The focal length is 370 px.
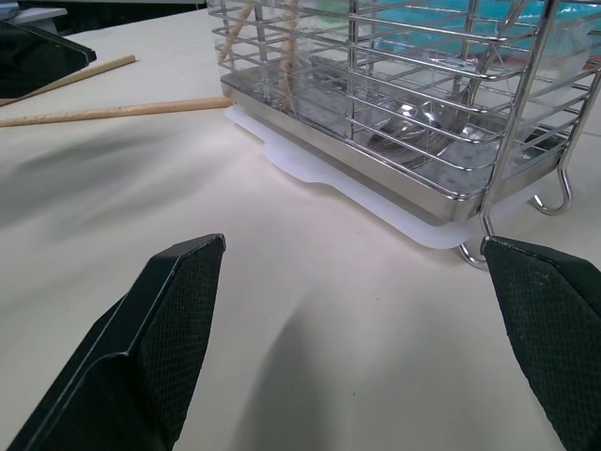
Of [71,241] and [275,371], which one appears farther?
[71,241]

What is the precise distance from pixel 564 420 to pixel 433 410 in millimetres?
36

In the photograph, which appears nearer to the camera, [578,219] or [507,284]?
[507,284]

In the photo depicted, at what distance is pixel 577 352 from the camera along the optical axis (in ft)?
0.215

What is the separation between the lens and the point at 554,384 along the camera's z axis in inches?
2.82

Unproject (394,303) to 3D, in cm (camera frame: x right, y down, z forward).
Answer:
(3.5, 2.8, 13.1)

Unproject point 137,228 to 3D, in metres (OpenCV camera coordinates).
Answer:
(-0.076, 0.002, 0.176)

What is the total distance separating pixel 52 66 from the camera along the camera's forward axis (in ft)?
0.528

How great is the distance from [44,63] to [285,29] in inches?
4.34

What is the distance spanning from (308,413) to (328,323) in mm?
31

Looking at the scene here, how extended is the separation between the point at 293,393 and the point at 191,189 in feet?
0.422

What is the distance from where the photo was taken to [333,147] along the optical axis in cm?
19.0

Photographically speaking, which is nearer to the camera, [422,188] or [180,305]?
[180,305]

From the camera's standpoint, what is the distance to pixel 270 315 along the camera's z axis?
0.130m

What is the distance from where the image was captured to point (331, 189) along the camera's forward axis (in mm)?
192

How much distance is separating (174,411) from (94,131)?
0.262 m

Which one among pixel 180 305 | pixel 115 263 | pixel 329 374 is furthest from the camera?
pixel 115 263

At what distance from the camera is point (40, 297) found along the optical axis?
0.143m

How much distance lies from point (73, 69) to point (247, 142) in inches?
4.12

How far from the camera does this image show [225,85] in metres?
0.259

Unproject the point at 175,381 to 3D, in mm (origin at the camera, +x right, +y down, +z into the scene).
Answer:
(-23, 29, 68)

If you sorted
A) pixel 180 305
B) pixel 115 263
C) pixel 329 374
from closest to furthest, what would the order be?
pixel 180 305
pixel 329 374
pixel 115 263

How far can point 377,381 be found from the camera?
10.8 centimetres
